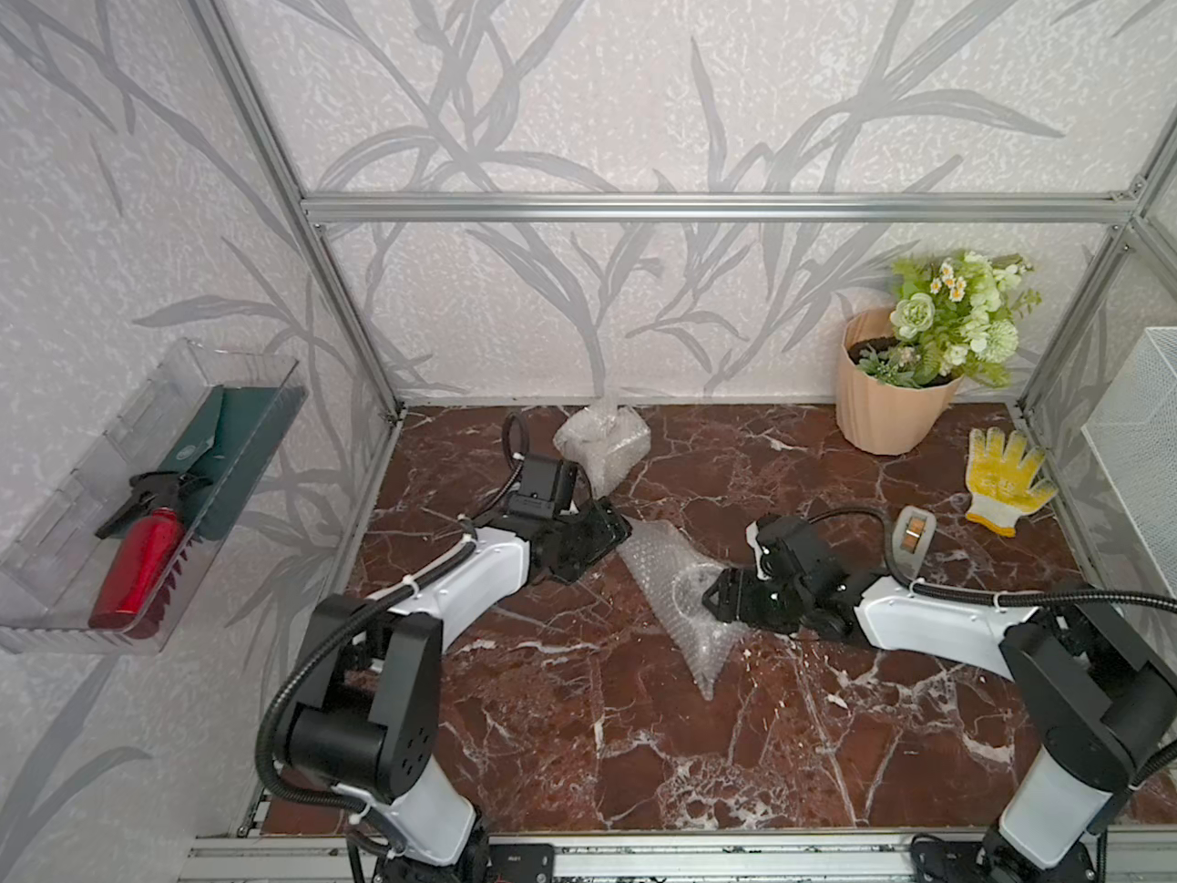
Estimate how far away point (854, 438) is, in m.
1.144
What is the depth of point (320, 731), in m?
0.469
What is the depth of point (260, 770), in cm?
43.0
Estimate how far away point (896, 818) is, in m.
0.796
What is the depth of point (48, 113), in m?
0.601
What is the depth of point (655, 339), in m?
1.168
